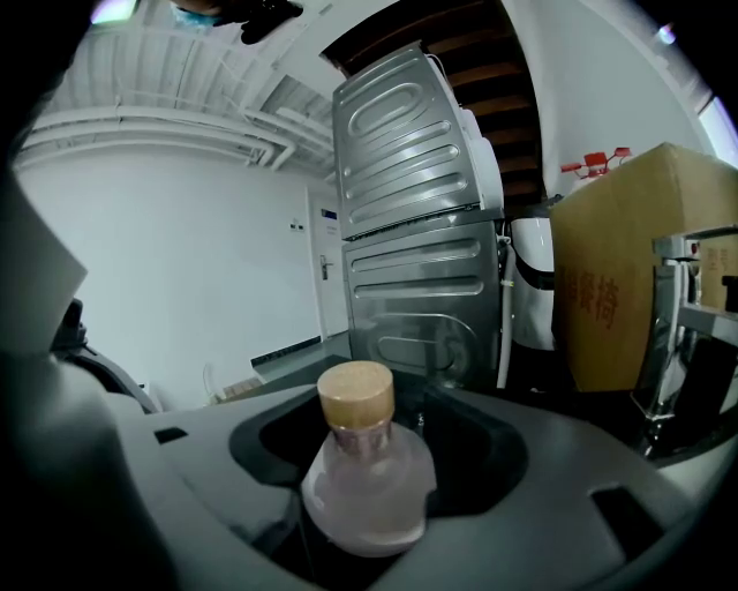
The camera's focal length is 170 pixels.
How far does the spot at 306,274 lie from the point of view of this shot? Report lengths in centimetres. The spot at 306,274 appears at a camera distance of 207.9 cm.
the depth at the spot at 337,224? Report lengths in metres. In this image, the depth of the spot at 337,224 is roughly 2.487 m.
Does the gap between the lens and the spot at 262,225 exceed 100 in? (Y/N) N
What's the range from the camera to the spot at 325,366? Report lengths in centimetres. The spot at 325,366 is at a depth of 30.5 cm.
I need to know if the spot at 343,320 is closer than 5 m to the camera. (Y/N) Y
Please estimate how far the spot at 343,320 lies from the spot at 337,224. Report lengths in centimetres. The spot at 343,320 and the spot at 337,224 sit about 144.6 cm from each other.
